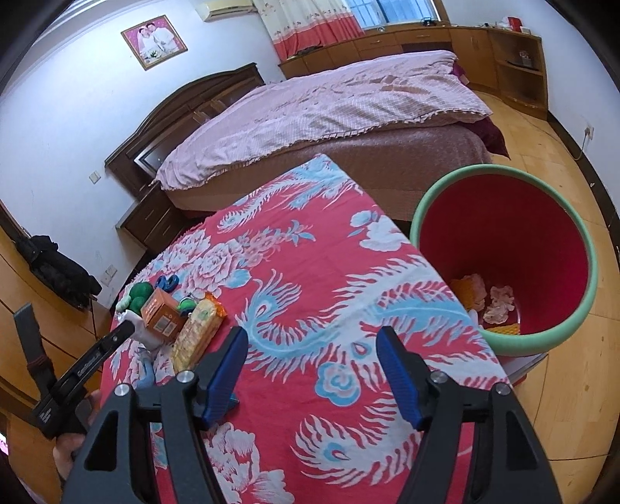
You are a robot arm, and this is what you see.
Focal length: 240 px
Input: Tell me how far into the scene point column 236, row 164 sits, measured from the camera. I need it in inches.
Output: 36.2 inches
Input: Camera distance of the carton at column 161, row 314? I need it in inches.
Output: 9.6 inches
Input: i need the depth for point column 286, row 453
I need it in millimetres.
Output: 139 millimetres
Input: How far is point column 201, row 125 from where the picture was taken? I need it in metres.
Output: 1.766 metres
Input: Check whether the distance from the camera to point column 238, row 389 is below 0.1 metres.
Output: No
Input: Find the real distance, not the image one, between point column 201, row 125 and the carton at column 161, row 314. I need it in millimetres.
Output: 2244 millimetres
